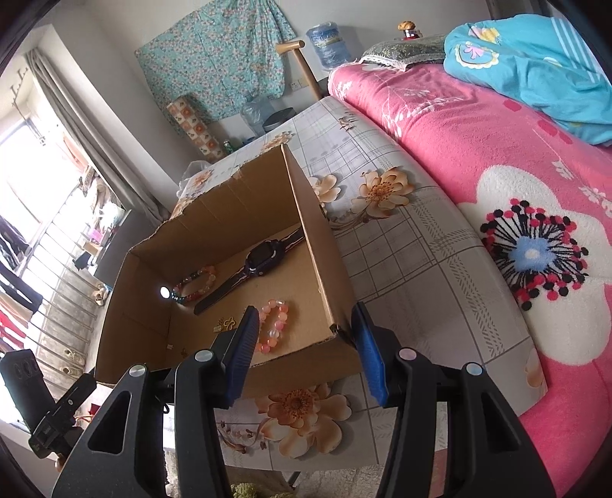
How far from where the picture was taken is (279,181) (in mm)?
276

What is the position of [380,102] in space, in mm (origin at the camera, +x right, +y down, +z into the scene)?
(160, -314, 400)

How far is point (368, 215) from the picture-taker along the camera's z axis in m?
0.272

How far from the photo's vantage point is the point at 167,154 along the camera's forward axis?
1640mm

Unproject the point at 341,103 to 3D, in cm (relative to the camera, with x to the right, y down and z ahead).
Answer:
(10.3, -40.1, 53.5)

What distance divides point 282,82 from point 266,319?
2.043m

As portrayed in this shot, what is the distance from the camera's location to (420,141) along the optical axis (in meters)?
0.293

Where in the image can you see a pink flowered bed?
[498, 161]

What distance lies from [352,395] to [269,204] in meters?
0.239

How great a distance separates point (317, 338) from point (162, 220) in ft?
6.739

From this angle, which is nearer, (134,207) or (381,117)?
(381,117)

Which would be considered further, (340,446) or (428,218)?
(428,218)

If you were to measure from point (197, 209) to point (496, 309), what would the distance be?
34.3 centimetres

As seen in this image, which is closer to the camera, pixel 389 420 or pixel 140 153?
pixel 389 420

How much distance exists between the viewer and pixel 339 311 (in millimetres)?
112

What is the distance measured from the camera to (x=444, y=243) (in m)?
0.192

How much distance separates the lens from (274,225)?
32.3 cm

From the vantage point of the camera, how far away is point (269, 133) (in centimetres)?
66.1
